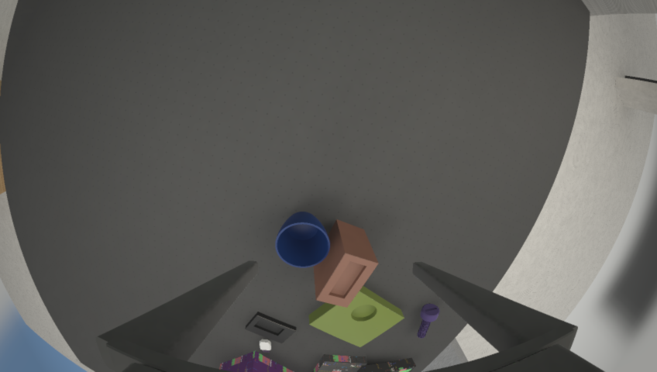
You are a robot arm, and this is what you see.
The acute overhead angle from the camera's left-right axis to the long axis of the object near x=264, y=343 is 84 deg.
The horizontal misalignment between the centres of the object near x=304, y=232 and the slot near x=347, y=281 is 5.1 cm.
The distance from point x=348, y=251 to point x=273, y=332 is 23.3 cm.
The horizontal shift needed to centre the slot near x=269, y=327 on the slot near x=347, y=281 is 18.4 cm.
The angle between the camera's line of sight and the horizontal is 69 deg.
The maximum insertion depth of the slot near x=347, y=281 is 0.4 cm.
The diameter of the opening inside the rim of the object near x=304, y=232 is 5.2 cm.
